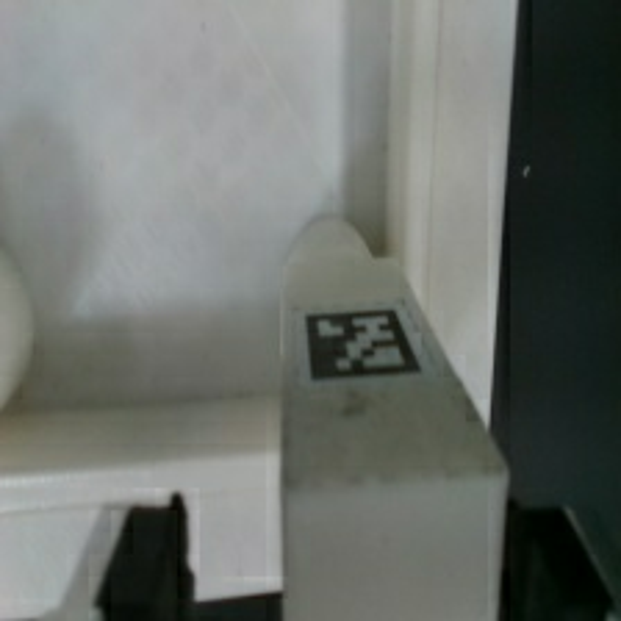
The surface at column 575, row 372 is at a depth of 0.167 m.
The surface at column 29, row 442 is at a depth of 0.138 m.
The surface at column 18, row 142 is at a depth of 0.139 m.
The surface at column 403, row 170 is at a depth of 0.126 m.
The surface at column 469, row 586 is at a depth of 0.064 m.
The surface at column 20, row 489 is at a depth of 0.126 m.
